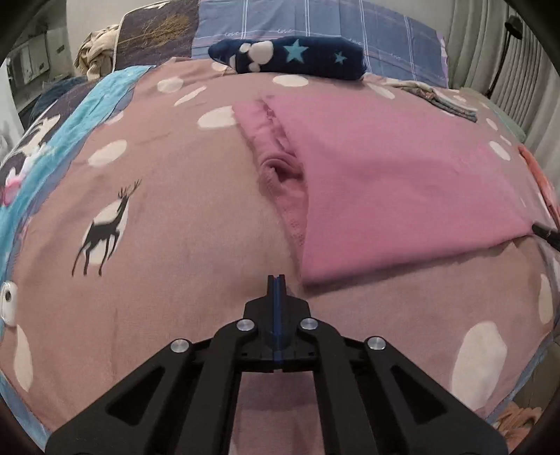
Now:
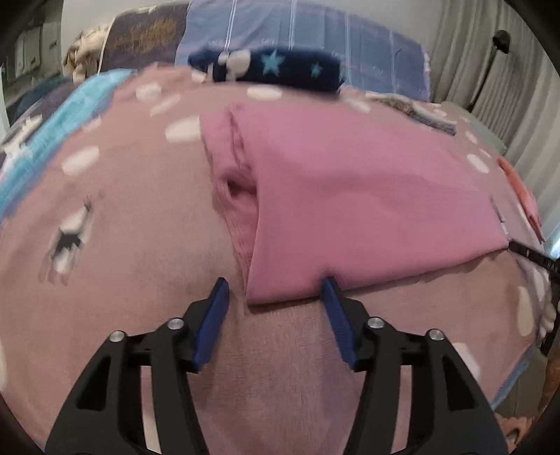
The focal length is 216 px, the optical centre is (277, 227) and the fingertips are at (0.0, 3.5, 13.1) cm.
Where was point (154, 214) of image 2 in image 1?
[197, 201]
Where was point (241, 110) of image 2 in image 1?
[274, 99]
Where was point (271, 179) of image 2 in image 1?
[316, 164]
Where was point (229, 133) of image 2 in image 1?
[267, 121]
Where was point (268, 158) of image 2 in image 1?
[310, 144]
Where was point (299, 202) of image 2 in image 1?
[345, 187]
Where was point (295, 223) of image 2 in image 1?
[344, 206]
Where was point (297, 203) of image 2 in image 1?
[343, 188]
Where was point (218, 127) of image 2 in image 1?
[253, 116]
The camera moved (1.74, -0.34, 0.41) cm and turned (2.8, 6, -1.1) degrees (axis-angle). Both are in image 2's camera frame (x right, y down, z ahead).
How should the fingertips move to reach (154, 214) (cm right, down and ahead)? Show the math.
In image 1: (197, 201)
Lens distortion: too large to triangulate
Depth by eye ≈ 14.4 cm
Right of the camera ≈ -9.3 cm
Down from the camera ≈ -1.0 cm
Offset = (right, down, depth) - fingertips = (-9.3, -1.0, 14.4) - (0.0, 3.5, 13.1) = (-9.3, -4.5, 1.3) cm
Between the fingers? no
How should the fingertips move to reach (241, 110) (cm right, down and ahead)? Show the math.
In image 1: (274, 99)
Lens distortion: too large to triangulate
Depth by eye ≈ 26.4 cm
Right of the camera ≈ -5.0 cm
Down from the camera ≈ -16.1 cm
Offset = (right, down, depth) - fingertips = (-5.0, -16.1, 26.4) - (0.0, 3.5, 13.1) = (-5.0, -19.6, 13.3) cm
Between the fingers? no
